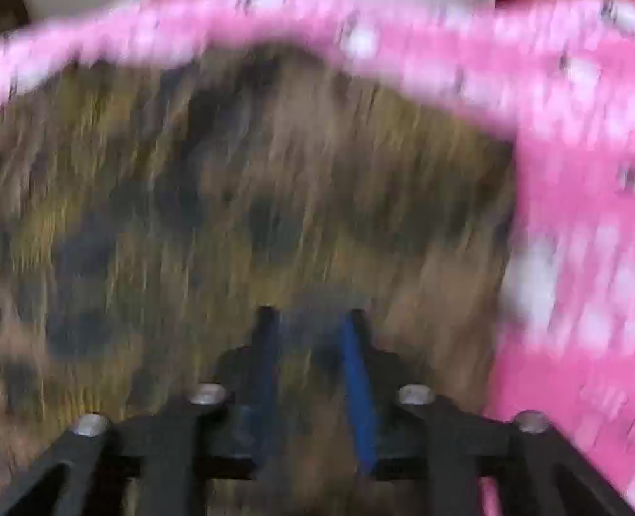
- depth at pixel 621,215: 15.8 centimetres
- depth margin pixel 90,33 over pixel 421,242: 15.5 centimetres
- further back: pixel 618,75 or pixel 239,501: Pixel 618,75
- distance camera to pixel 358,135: 18.0 centimetres
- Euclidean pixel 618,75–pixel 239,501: 35.9 centimetres
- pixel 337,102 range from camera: 19.4 centimetres
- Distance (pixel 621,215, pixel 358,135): 14.7 centimetres
